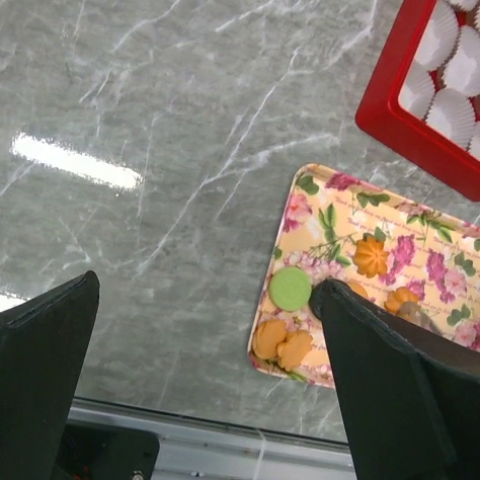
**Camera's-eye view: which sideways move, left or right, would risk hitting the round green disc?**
right

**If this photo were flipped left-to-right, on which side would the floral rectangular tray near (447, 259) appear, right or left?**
left

